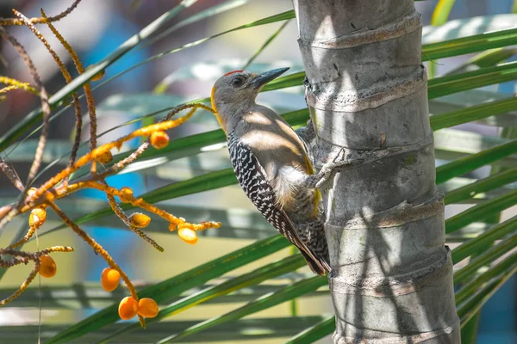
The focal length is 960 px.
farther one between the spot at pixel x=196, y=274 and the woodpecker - The woodpecker
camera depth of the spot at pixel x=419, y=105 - 52.1 centimetres
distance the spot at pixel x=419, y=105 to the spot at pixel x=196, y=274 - 18.2 centimetres
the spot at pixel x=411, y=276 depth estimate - 53.2 centimetres
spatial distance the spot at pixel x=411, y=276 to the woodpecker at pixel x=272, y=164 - 31.9 centimetres
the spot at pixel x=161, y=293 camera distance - 59.9 centimetres
